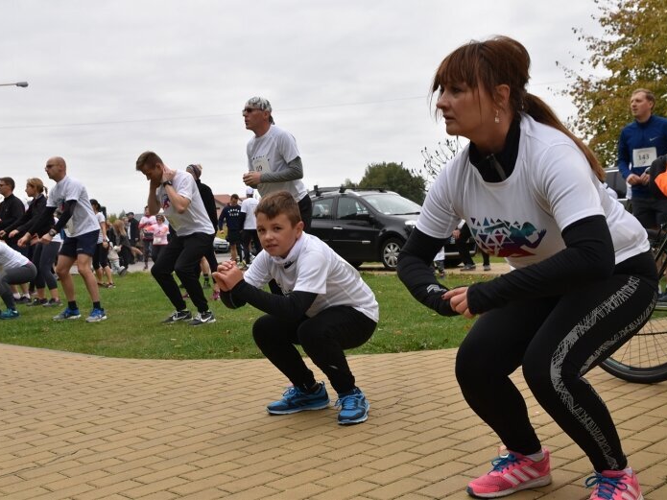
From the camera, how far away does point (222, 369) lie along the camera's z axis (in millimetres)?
6588

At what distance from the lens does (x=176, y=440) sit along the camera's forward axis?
4.51 m

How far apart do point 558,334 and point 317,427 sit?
1.99 meters

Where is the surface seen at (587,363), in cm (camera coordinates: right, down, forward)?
(87, 39, 296)

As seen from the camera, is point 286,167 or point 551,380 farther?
point 286,167

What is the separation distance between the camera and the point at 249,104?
731 cm

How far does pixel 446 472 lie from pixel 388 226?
46.9ft

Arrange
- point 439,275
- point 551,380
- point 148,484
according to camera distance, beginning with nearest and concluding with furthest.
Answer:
point 551,380
point 148,484
point 439,275

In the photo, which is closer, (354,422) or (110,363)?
(354,422)

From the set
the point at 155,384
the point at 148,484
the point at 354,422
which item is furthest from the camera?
the point at 155,384

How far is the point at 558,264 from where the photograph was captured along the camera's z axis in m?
2.70

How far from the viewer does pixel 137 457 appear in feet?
13.9

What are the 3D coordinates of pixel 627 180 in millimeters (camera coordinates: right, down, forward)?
(2828, -665, 8280)

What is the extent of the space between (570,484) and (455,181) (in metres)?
1.26

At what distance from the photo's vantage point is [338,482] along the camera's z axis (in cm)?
358

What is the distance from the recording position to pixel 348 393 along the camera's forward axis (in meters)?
4.72

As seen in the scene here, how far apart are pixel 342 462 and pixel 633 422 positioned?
4.78 feet

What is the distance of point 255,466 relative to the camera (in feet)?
12.8

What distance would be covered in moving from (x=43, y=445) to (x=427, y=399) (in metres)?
2.15

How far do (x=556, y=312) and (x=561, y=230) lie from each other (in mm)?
323

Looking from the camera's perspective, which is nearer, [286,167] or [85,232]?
[286,167]

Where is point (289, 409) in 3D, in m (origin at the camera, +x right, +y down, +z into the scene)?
(-0.25, 0.91, 4.93)

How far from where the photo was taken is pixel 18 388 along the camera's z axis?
254 inches
